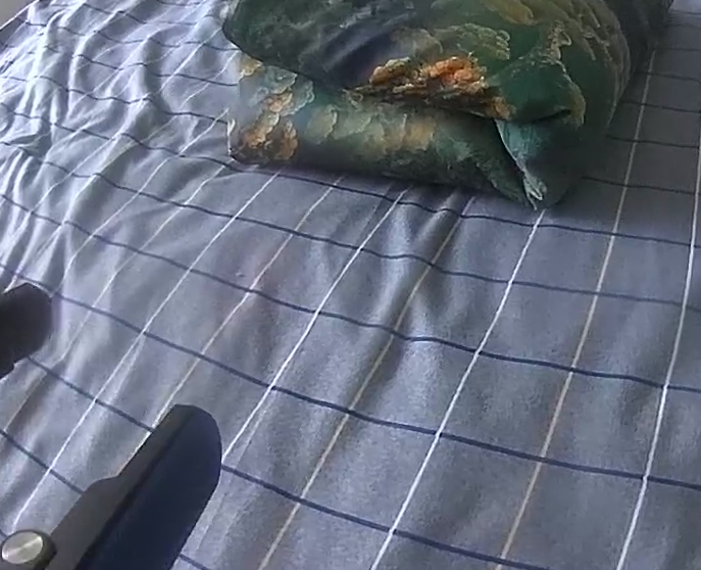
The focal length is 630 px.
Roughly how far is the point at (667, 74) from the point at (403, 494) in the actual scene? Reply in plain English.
Straight-line distance, the point at (667, 74) to the point at (403, 494): 398 millimeters.
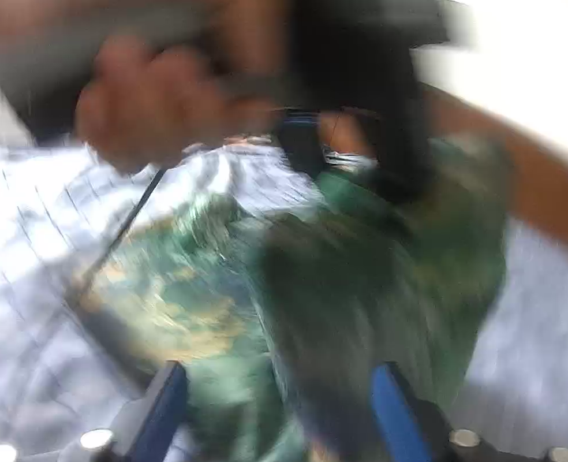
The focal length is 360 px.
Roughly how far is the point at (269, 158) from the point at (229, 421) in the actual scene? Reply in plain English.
Straight-line distance, the point at (269, 158) to the point at (229, 421): 1052 millimeters.
